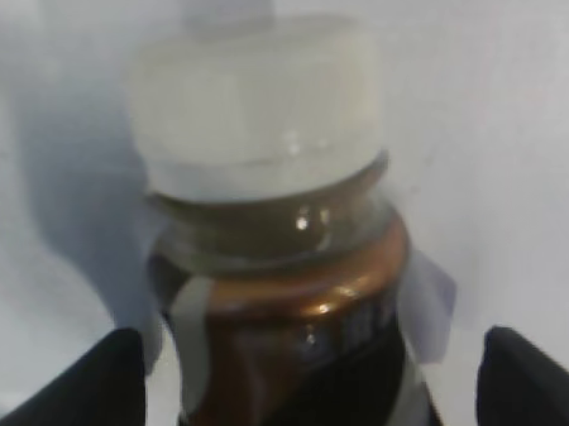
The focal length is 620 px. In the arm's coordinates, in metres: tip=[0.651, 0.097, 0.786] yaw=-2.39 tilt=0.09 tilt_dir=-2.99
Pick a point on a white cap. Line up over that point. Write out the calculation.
White cap: pixel (250, 110)
Where the gripper would land: (309, 351)
Gap right in the picture: about -0.010 m
Gap up in the picture: about 0.060 m
Picture right, in the arm's axes = (cos(yaw), sin(yaw)) = (cos(-2.39), sin(-2.39)) = (-0.731, -0.683)
Picture up, in the arm's axes = (-sin(yaw), cos(yaw)) = (0.683, -0.731)
Move = gap right * picture right + gap up * picture up = -0.010 * (-0.731, -0.683) + 0.060 * (0.683, -0.731) = (0.048, -0.037) m
Goal = tip + move = (0.651, 0.097) + (0.048, -0.037) = (0.699, 0.060) m
Length of the move = sqrt(0.048^2 + (-0.037)^2) = 0.061 m
Lined up already (within 0.02 m)? 0.061 >= 0.02, so no
